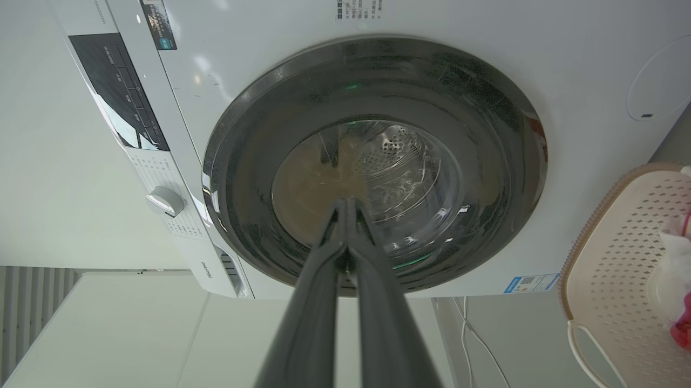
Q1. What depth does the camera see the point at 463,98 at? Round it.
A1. It's about 30 centimeters away.

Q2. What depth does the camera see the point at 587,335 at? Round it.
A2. It's about 41 centimeters away.

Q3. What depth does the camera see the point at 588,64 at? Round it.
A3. It's about 32 centimeters away.

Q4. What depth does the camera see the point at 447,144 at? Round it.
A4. It's about 36 centimeters away.

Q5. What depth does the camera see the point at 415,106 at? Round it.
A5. It's about 32 centimeters away.

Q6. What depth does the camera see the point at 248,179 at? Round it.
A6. It's about 38 centimeters away.

